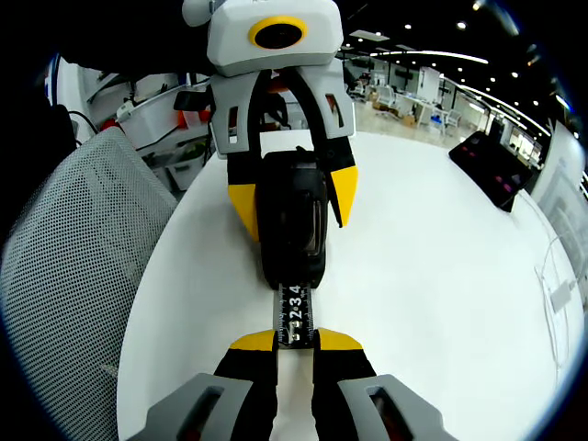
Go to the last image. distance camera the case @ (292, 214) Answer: It's 11.6cm away.
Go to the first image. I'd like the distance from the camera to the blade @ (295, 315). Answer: Its depth is about 12.1cm.
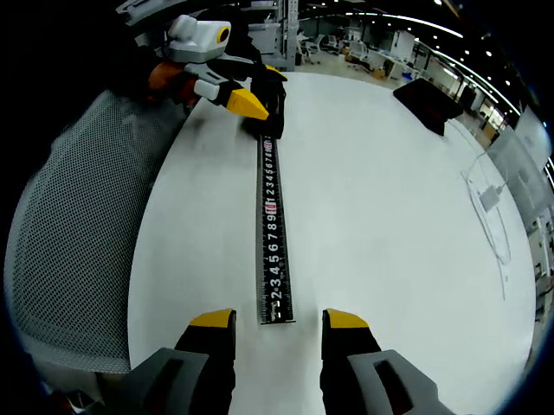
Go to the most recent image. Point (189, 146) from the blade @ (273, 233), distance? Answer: That's roughly 20.5cm.
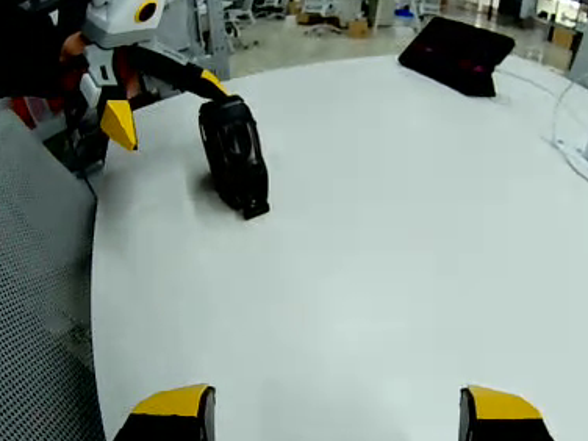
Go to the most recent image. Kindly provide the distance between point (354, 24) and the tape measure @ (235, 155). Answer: The distance is about 387.6cm.
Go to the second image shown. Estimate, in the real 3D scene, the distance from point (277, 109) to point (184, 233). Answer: ~19.8cm
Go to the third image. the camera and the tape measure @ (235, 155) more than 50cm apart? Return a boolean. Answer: False
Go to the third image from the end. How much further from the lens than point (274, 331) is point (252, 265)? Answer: 7.7cm behind.
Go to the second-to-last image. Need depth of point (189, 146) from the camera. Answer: That's 24.8cm.
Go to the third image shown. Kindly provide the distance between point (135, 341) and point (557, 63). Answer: Somewhere around 512.1cm.
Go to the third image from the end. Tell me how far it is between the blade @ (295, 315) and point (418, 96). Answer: Looks like 497.6cm.
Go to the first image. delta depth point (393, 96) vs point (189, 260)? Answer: 252.2cm behind.
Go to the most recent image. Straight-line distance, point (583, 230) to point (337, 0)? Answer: It's about 418.6cm.
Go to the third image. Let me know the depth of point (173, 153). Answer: Close to 39.5cm.
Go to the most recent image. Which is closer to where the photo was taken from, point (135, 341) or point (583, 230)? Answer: Point (135, 341), I think.
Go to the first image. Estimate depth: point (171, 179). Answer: Its depth is about 138.1cm.
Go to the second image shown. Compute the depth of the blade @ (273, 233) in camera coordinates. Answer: About 16.2cm from the camera.
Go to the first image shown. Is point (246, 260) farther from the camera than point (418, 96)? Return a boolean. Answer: False
